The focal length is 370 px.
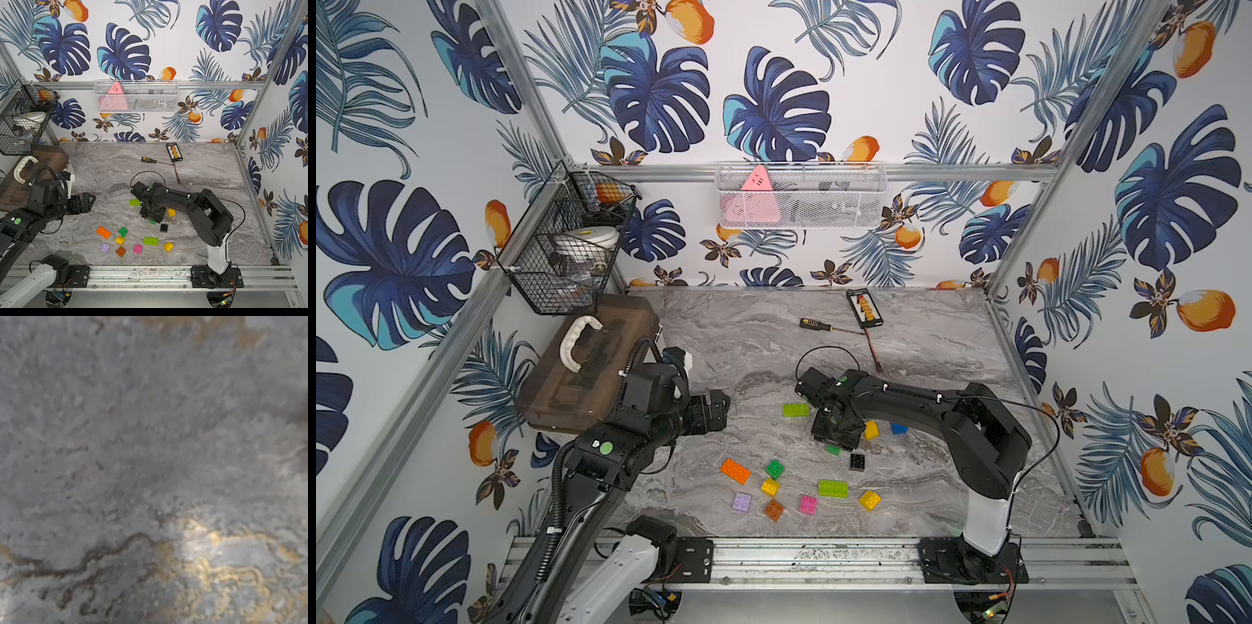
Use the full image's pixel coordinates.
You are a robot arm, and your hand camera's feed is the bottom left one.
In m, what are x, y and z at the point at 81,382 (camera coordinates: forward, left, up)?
(0.077, 0.015, 0.016)

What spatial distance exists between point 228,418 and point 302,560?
38 millimetres

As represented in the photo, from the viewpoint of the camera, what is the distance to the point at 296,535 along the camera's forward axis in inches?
3.69

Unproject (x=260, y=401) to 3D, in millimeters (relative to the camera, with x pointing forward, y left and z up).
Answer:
(84, -21, 12)

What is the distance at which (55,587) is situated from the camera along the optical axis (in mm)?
87

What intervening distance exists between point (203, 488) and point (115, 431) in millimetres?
23

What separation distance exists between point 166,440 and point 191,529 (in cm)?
2.1

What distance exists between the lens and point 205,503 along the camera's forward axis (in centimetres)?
8.8

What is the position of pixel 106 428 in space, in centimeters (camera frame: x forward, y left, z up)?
(8.0, 1.1, 0.8)

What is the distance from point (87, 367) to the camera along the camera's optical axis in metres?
0.077

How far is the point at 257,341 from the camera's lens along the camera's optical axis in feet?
0.266

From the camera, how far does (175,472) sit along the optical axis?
0.279ft

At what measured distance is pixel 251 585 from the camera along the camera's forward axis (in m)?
0.096

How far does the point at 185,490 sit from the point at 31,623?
0.050 m

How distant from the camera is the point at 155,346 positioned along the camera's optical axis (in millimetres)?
78

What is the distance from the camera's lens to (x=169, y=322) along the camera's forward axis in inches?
3.05

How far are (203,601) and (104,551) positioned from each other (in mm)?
29

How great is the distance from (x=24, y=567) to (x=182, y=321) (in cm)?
6.1
